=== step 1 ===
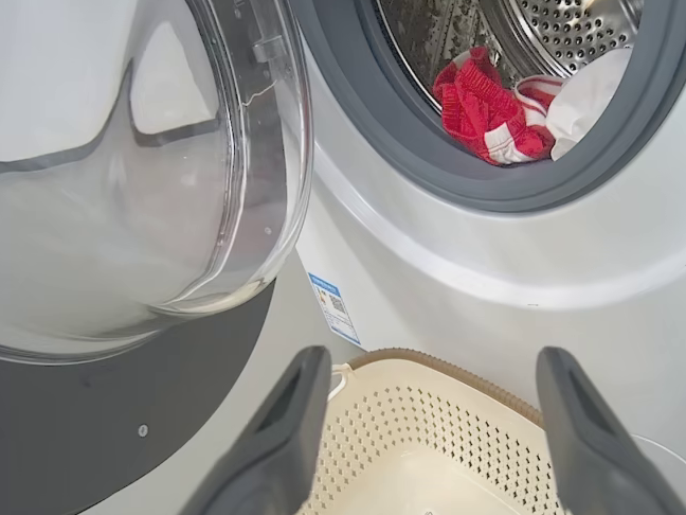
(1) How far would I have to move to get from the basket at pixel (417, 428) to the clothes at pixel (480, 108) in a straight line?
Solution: 36.1 centimeters
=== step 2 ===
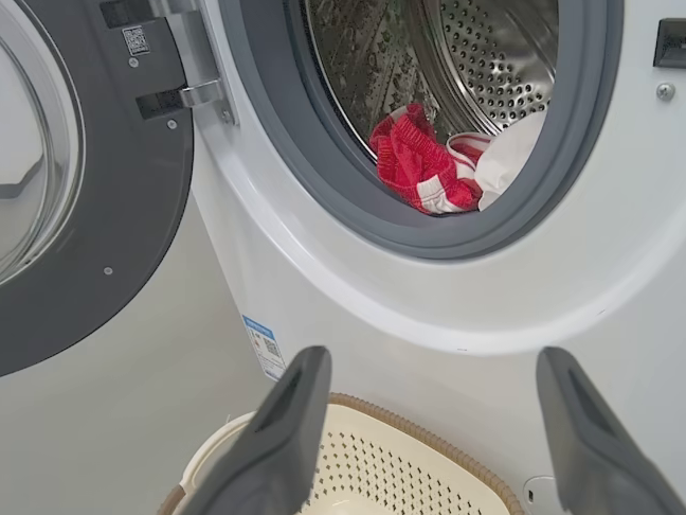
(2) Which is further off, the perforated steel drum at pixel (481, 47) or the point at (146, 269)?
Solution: the perforated steel drum at pixel (481, 47)
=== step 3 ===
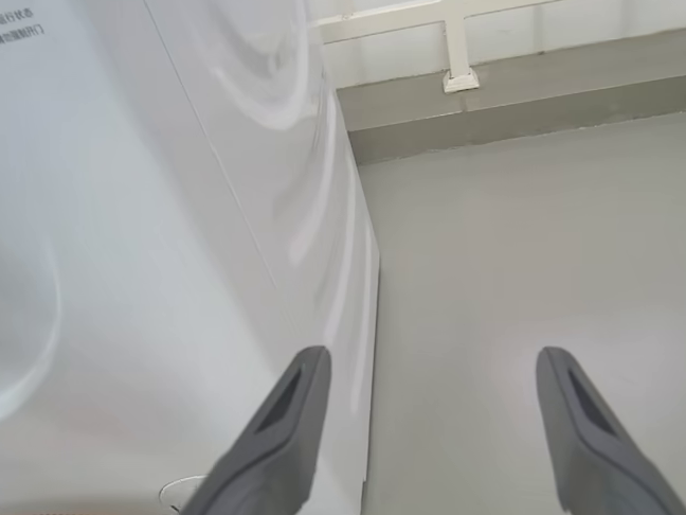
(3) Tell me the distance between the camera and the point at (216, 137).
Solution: 32.7 centimeters
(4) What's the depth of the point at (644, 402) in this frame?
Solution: 52.5 centimeters
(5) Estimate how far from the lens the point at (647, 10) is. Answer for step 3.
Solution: 118.9 centimeters
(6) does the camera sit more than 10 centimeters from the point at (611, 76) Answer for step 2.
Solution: yes
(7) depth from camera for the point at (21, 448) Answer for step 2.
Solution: 80.0 centimeters
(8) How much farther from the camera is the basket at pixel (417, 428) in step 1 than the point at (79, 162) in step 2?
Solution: 10.8 centimeters
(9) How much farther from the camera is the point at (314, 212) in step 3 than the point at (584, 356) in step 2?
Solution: 17.6 centimeters
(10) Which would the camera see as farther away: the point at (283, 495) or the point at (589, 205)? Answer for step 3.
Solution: the point at (589, 205)
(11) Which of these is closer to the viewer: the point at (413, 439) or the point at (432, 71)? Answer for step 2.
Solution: the point at (413, 439)
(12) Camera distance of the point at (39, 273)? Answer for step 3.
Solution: 33.0 centimeters
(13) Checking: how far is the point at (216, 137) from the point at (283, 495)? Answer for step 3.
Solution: 27.7 centimeters
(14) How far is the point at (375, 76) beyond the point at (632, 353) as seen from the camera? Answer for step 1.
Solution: 15.7 centimeters
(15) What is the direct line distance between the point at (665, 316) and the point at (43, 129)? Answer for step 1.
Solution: 36.2 centimeters
